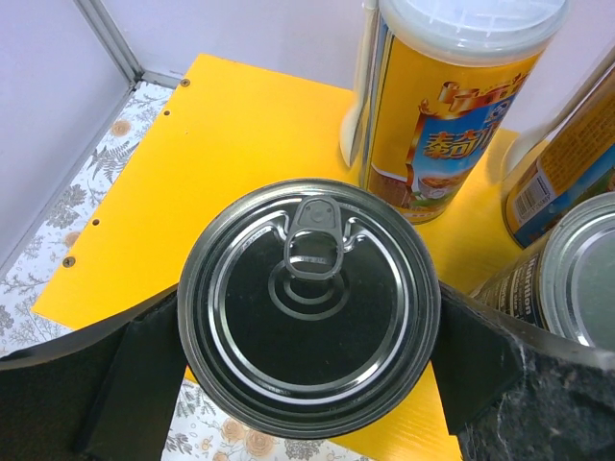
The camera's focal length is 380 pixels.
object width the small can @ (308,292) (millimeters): 75
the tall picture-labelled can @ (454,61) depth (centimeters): 13
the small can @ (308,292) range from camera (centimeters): 11
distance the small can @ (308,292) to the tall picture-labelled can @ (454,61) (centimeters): 9
